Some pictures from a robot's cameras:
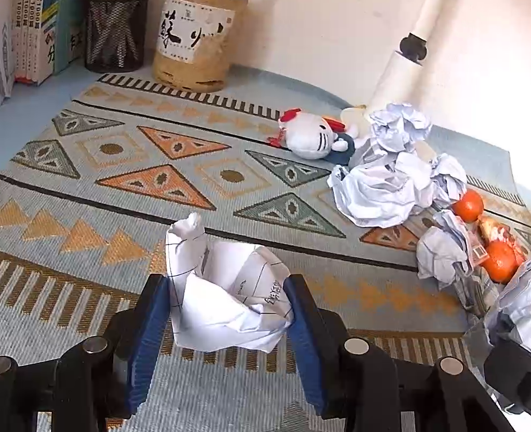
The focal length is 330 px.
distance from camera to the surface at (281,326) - 10.8 centimetres
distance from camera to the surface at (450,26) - 37.4 centimetres
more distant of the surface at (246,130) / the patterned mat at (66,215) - the surface at (246,130)
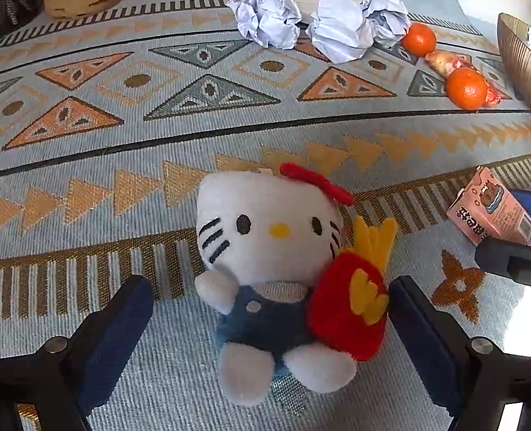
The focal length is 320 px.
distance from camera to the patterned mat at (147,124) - 17.5 centimetres
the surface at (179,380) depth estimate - 10.8 centimetres
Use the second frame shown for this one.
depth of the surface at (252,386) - 8.4 centimetres
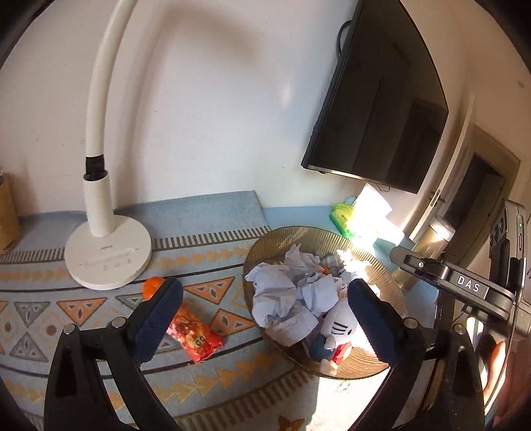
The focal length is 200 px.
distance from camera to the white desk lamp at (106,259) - 23.1 centimetres
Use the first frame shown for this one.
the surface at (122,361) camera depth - 7.1 centimetres
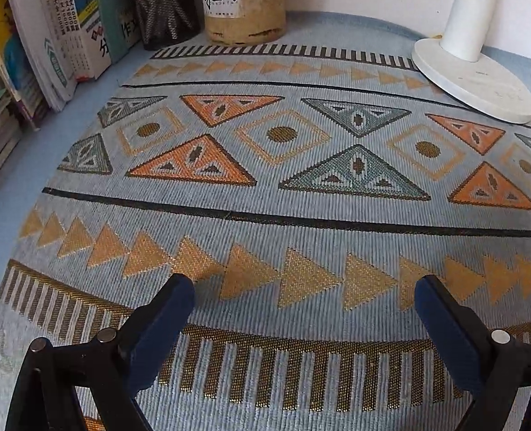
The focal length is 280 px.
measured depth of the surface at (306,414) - 9.0 centimetres
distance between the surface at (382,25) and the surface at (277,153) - 27.2 centimetres
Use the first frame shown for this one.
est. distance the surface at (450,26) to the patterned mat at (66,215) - 53.1 centimetres
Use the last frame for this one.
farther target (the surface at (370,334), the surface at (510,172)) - the surface at (510,172)
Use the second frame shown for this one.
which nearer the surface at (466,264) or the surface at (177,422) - the surface at (177,422)
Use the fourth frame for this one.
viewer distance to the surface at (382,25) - 27.7 centimetres
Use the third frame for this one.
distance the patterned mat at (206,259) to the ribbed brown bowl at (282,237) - 13.2 centimetres
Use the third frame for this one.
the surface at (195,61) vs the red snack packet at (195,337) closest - the red snack packet at (195,337)
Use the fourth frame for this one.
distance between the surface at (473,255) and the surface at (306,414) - 11.6 centimetres
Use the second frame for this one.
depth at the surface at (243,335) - 9.6 centimetres
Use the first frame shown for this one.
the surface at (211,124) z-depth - 31.4 centimetres
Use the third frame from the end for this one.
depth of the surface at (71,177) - 14.9 centimetres
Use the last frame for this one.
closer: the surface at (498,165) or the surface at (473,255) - the surface at (473,255)
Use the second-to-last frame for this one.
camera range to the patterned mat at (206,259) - 32.8 centimetres
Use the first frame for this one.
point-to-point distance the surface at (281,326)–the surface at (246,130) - 25.0 centimetres
